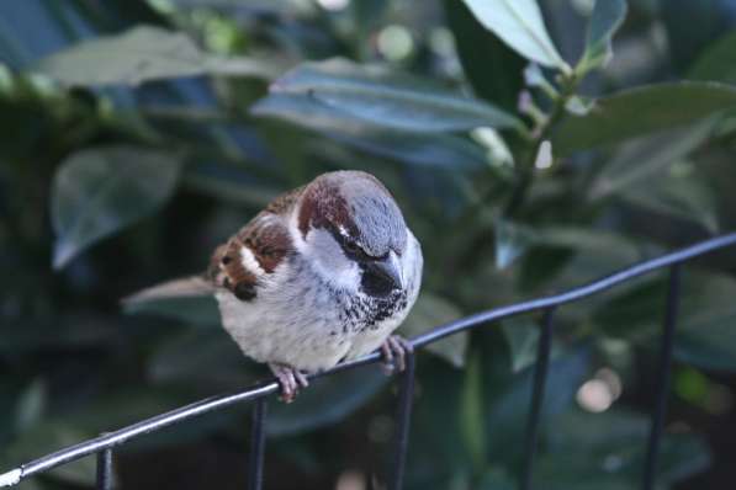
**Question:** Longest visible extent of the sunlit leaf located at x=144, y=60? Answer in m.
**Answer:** Probably 0.099 m.

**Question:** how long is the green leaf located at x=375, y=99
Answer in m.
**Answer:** close to 0.097 m

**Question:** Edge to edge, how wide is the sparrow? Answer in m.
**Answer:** 0.078 m wide.

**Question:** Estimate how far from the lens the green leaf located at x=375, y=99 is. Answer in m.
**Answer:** It's roughly 0.661 m from the lens.

